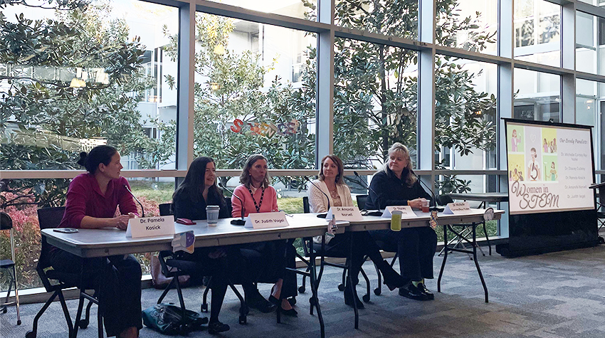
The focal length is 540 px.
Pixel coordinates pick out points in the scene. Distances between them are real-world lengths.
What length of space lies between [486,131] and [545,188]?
40.0 inches

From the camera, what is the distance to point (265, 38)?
5176 millimetres

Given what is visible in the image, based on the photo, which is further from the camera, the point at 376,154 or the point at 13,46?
the point at 376,154

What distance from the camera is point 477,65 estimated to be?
22.4 feet

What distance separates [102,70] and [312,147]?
2.18m

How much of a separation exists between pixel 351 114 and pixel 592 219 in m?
3.57

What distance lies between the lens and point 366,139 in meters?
5.95

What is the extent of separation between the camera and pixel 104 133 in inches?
169

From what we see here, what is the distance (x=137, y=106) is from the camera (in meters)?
4.43

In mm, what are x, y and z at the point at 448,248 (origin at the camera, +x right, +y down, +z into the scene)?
(1159, 635, 4301)

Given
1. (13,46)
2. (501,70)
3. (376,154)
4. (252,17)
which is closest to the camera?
(13,46)

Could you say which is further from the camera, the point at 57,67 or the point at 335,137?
the point at 335,137

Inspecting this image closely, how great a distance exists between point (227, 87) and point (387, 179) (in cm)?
172

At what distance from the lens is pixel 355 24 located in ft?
19.0

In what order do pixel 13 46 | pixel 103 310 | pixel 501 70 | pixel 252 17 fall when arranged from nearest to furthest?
pixel 103 310 → pixel 13 46 → pixel 252 17 → pixel 501 70

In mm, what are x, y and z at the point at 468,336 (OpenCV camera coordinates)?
(975, 981, 3168)

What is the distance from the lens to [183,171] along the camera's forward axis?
4555 millimetres

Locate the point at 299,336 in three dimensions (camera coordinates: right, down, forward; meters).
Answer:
(-0.02, 0.98, 3.16)

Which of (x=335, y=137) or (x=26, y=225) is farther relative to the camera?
(x=335, y=137)

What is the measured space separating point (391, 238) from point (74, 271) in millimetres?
2243

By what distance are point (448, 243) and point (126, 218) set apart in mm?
4317

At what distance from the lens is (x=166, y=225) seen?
2605 mm

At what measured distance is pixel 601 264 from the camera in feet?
18.5
